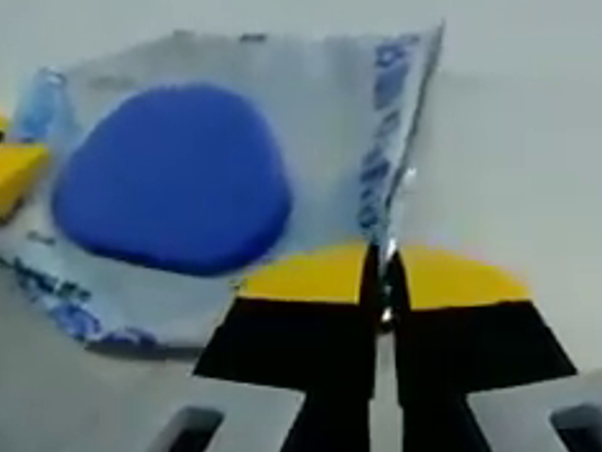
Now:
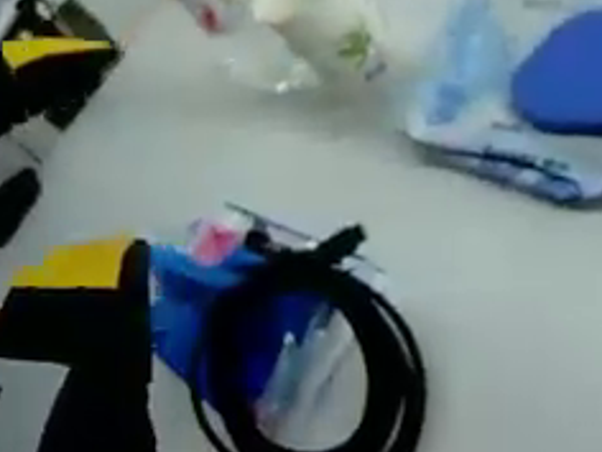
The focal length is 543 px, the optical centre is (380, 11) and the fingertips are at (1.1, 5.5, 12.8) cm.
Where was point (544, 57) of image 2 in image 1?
[87, 154]
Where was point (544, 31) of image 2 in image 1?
[97, 120]
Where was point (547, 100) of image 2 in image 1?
[81, 211]
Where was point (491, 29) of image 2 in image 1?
[63, 112]
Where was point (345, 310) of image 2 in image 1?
out of view
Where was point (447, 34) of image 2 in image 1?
[21, 117]
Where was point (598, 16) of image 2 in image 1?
[150, 101]
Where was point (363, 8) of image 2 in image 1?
out of view
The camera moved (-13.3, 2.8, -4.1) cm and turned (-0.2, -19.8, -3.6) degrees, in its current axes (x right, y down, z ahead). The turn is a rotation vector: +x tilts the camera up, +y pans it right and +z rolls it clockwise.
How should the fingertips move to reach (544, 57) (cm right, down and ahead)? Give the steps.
In image 1: (87, 154)
Lens distortion: too large to triangulate
Depth by eye ≈ 26.4 cm
Right of the camera ≈ 8.3 cm
Down from the camera ≈ 2.3 cm
From the fingertips = (right, down, depth) - fingertips = (8.3, 2.3, 26.4) - (1.1, 5.5, 12.8) = (7.2, -3.2, 13.6) cm
Would closing now pinch that exact spot? no
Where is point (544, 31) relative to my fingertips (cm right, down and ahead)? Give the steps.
In image 1: (97, 120)
Lens distortion: too large to triangulate
Depth by eye ≈ 28.0 cm
Right of the camera ≈ 8.8 cm
Down from the camera ≈ 1.1 cm
From the fingertips = (right, down, depth) - fingertips = (8.8, 1.1, 28.0) - (1.1, 5.5, 12.8) = (7.7, -4.4, 15.2) cm
Would closing now pinch that exact spot? no
